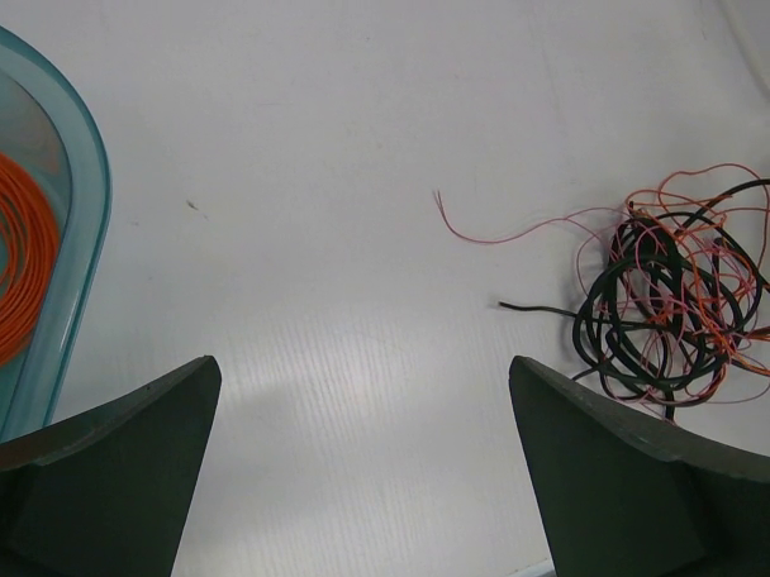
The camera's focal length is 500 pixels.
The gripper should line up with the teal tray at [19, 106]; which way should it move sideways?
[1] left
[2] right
[1] left
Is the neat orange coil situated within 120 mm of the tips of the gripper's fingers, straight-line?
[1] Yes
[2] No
[2] No
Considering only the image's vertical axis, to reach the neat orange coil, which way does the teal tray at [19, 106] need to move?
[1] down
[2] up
[1] down
